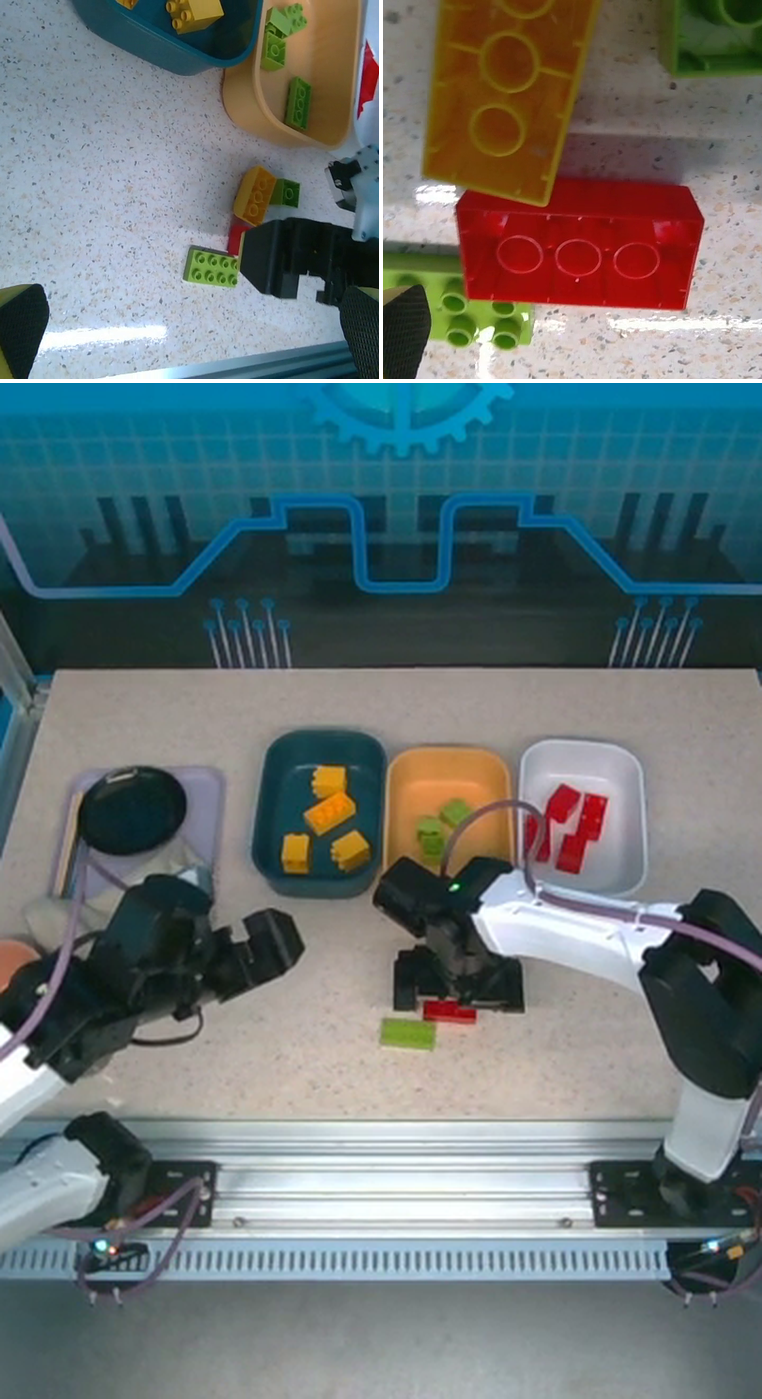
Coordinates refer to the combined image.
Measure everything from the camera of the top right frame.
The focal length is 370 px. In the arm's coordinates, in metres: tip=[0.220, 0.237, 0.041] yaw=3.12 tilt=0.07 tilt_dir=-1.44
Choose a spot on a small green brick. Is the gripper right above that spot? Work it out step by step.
Small green brick: pixel (752, 5)
Where the gripper would land: (599, 276)
Error right in the image ≈ 0.035 m
Error up in the image ≈ 0.070 m
Image right, in the arm's axes = (cos(yaw), sin(yaw)) = (cos(3.12), sin(3.12)) = (-1.000, 0.022)
Image up, in the arm's axes = (-sin(yaw), cos(yaw)) = (-0.022, -1.000)
Move = error right * image right + error up * image up = 0.035 * (-1.000, 0.022) + 0.070 * (-0.022, -1.000) = (-0.037, -0.069) m
New position = tip + move = (0.220, 0.237) + (-0.037, -0.069) = (0.183, 0.168) m
Distance to move = sqrt((-0.037)^2 + (-0.069)^2) = 0.078 m
Lined up (within 0.02 m)? 0.078 >= 0.02, so no
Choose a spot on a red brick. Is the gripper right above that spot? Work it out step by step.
Red brick: pixel (578, 254)
Where the gripper would land: (599, 276)
Error right in the image ≈ -0.005 m
Error up in the image ≈ 0.008 m
Image right, in the arm's axes = (cos(yaw), sin(yaw)) = (cos(3.12), sin(3.12)) = (-1.000, 0.022)
Image up, in the arm's axes = (-sin(yaw), cos(yaw)) = (-0.022, -1.000)
Move = error right * image right + error up * image up = -0.005 * (-1.000, 0.022) + 0.008 * (-0.022, -1.000) = (0.005, -0.008) m
New position = tip + move = (0.220, 0.237) + (0.005, -0.008) = (0.225, 0.229) m
Distance to move = sqrt(0.005^2 + (-0.008)^2) = 0.009 m
Lined up (within 0.02 m)? 0.009 < 0.02, so yes
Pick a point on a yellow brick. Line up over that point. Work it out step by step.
Yellow brick: pixel (513, 63)
Where the gripper would land: (599, 276)
Error right in the image ≈ -0.019 m
Error up in the image ≈ 0.059 m
Image right, in the arm's axes = (cos(yaw), sin(yaw)) = (cos(3.12), sin(3.12)) = (-1.000, 0.022)
Image up, in the arm's axes = (-sin(yaw), cos(yaw)) = (-0.022, -1.000)
Move = error right * image right + error up * image up = -0.019 * (-1.000, 0.022) + 0.059 * (-0.022, -1.000) = (0.018, -0.059) m
New position = tip + move = (0.220, 0.237) + (0.018, -0.059) = (0.238, 0.178) m
Distance to move = sqrt(0.018^2 + (-0.059)^2) = 0.062 m
Lined up before the move (within 0.02 m)? 0.062 >= 0.02, so no
